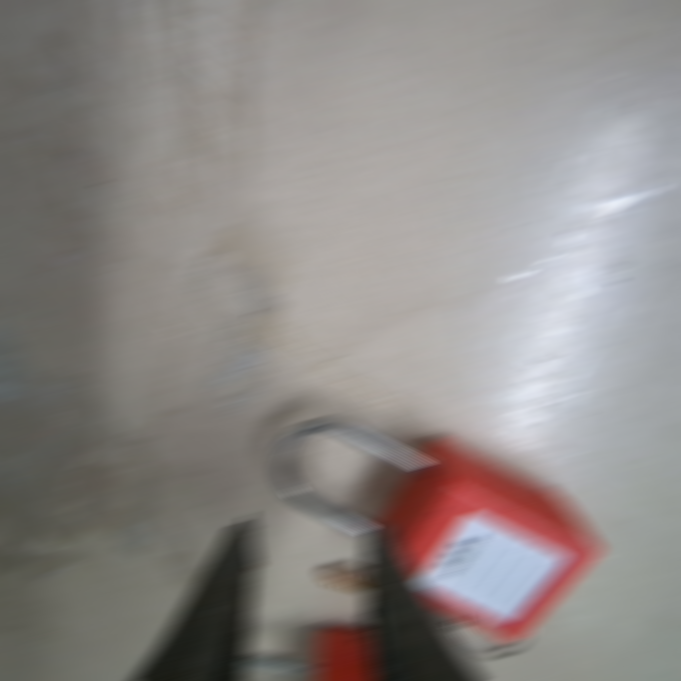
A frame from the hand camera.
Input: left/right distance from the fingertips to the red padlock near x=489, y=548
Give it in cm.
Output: Looks like 5.0 cm right.
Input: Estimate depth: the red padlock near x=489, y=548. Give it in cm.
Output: Estimated at 10.5 cm.
